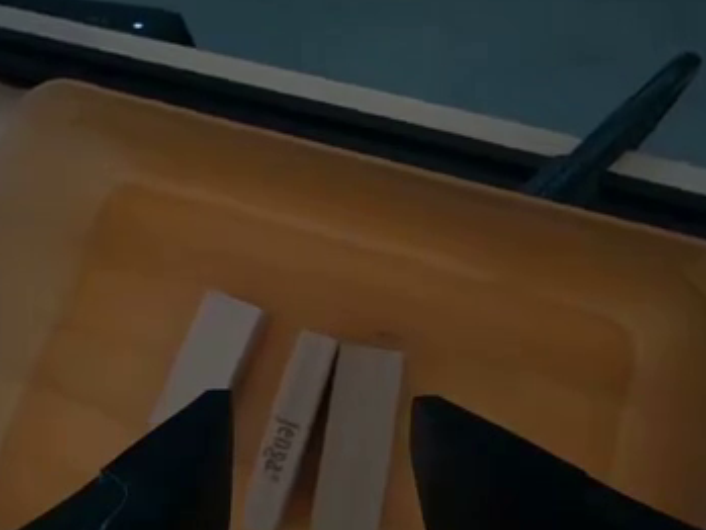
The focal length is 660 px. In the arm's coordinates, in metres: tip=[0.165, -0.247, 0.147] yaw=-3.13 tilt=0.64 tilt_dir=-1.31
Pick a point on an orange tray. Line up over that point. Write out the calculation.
Orange tray: pixel (524, 342)
Going straight down, the gripper lands at: (368, 452)
Error right in the picture ≈ 0.062 m
Error up in the picture ≈ 0.042 m
Picture right, in the arm's axes = (cos(yaw), sin(yaw)) = (cos(-3.13), sin(-3.13)) = (-1.000, -0.012)
Picture up, in the arm's axes = (-sin(yaw), cos(yaw)) = (0.012, -1.000)
Move = error right × picture right + error up × picture up = 0.062 × (-1.000, -0.012) + 0.042 × (0.012, -1.000) = (-0.061, -0.043) m
New position = tip + move = (0.165, -0.247) + (-0.061, -0.043) = (0.104, -0.290) m
Length of the move = √((-0.061)² + (-0.043)²) = 0.075 m
Already lined up (within 0.02 m)? 0.075 ≥ 0.02, so no
